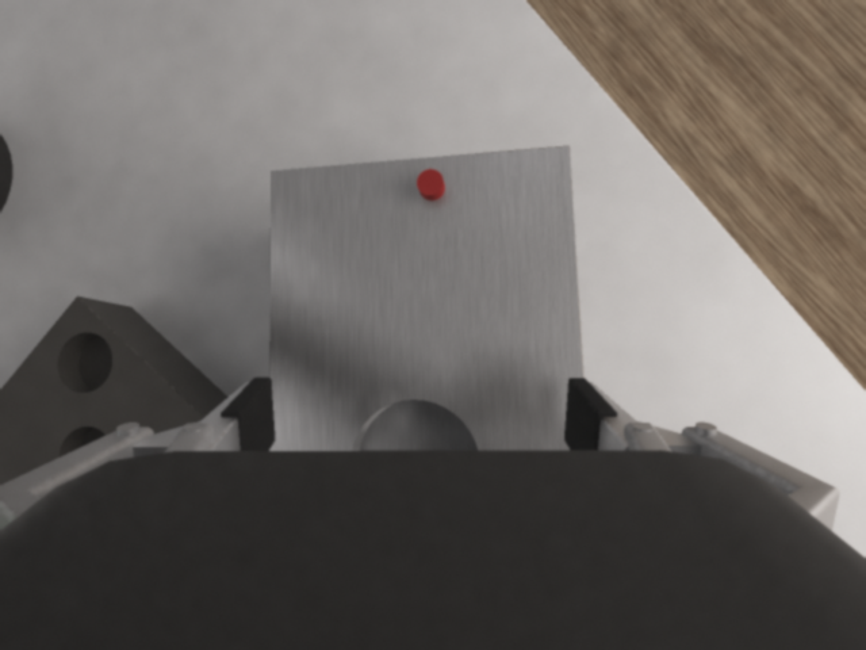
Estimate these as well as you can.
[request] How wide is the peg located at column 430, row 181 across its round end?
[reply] About 11 mm
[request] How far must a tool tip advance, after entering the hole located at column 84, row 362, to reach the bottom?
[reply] About 14 mm
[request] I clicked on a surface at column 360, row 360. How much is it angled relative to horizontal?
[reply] About 0°
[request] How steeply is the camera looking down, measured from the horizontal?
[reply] About 80°
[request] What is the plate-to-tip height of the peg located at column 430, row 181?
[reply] About 7 mm
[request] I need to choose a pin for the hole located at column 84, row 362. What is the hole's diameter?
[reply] About 31 mm
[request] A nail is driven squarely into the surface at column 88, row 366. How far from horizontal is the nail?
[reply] About 90°
